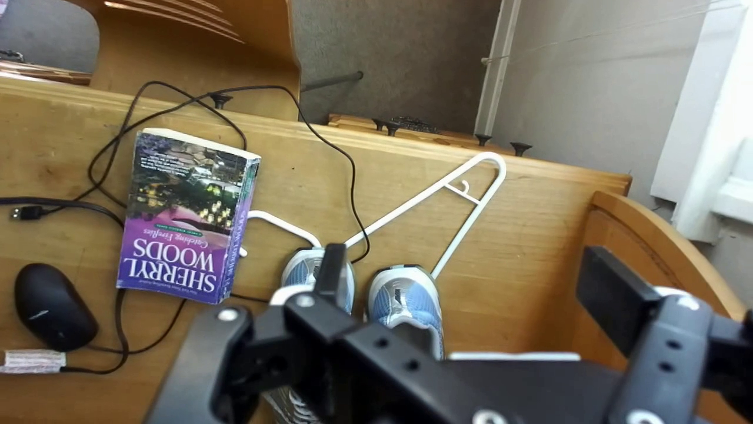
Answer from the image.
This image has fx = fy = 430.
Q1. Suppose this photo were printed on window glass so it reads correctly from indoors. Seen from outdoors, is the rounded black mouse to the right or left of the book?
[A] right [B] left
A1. A

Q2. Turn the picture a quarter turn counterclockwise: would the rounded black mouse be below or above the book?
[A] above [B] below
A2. B

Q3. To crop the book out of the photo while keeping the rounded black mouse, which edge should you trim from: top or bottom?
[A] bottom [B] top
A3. B

